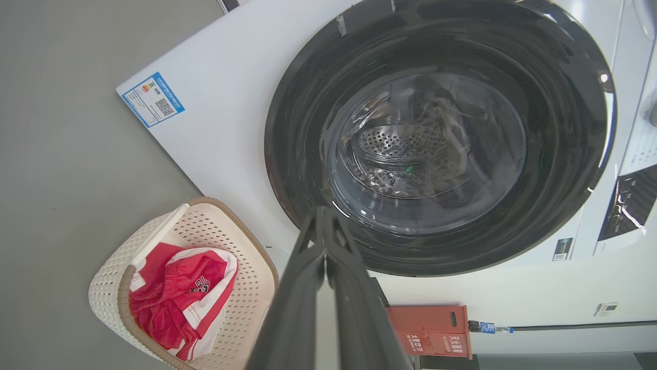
Which lies at a shorter distance from the camera: point (58,123) or the red box? If it isn't there, say 'unknown'.
Point (58,123).

Along the viewing direction, how far away is point (95,94), in inches?
17.2 inches.

